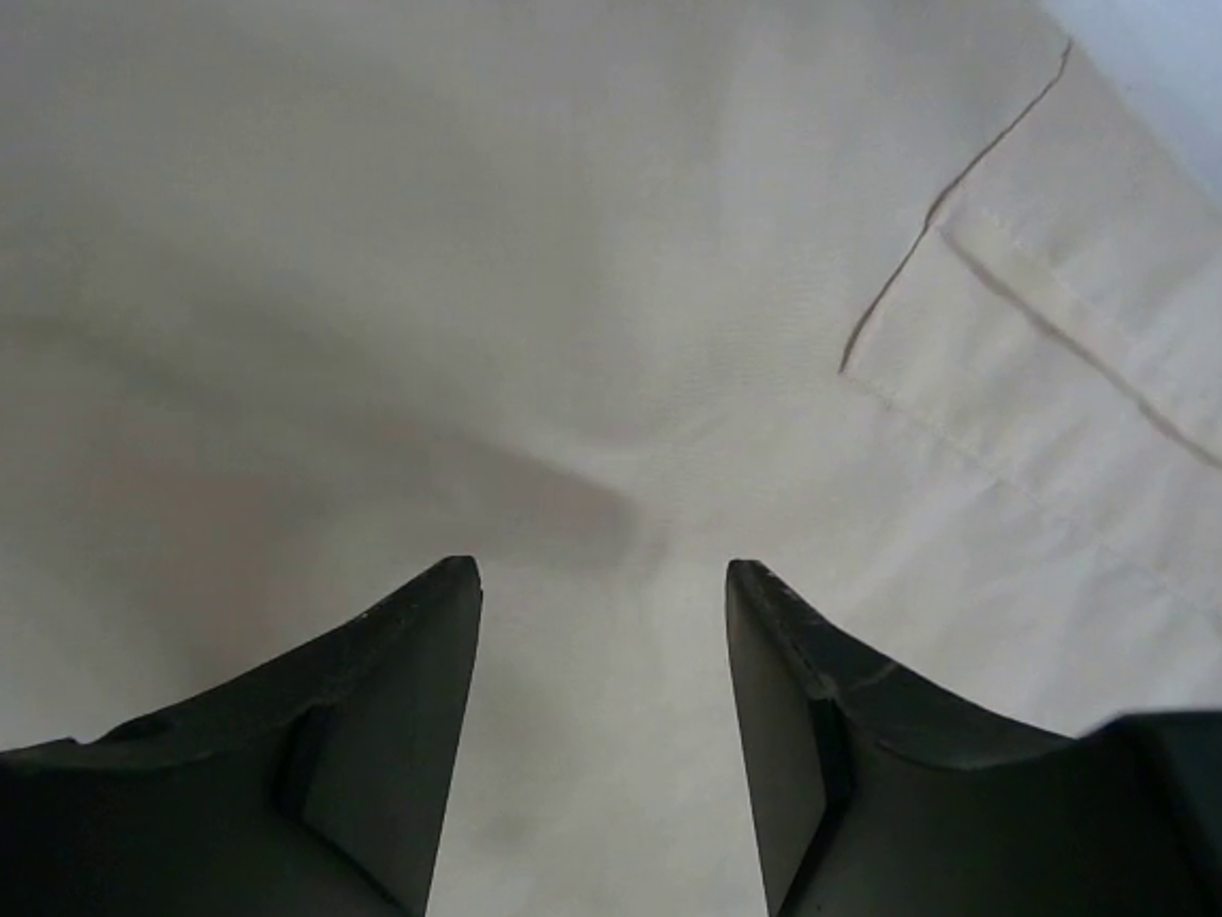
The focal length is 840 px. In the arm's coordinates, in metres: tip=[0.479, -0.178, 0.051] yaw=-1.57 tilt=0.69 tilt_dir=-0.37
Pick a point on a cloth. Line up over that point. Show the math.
Cloth: at (607, 281)
Where the gripper would land: (574, 526)
Gap right in the image ≈ 0.008 m
Gap up in the image ≈ 0.051 m
Image right, in the arm's axes = (cos(yaw), sin(yaw)) = (cos(-1.57), sin(-1.57)) = (0.001, -1.000)
Image up, in the arm's axes = (-sin(yaw), cos(yaw)) = (1.000, 0.001)
Move = gap right * image right + gap up * image up = 0.008 * (0.001, -1.000) + 0.051 * (1.000, 0.001) = (0.051, -0.008) m
New position = tip + move = (0.479, -0.178) + (0.051, -0.008) = (0.530, -0.186) m
Length of the move = sqrt(0.051^2 + (-0.008)^2) = 0.052 m
Lined up already (within 0.02 m)? 0.052 >= 0.02, so no
